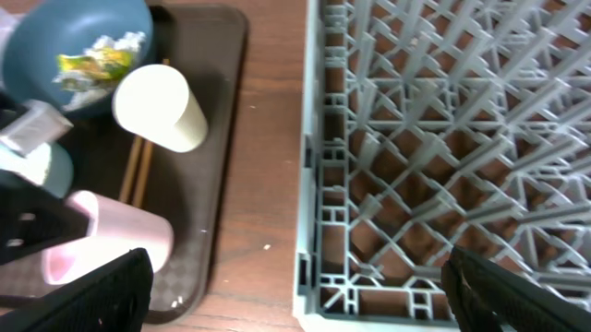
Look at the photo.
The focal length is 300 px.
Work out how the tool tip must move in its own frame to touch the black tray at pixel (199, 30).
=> 5.2 in to the left, 2.7 in up, 15.2 in forward
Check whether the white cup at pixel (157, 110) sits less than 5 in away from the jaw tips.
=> no
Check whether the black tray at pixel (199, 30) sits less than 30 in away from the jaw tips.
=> yes
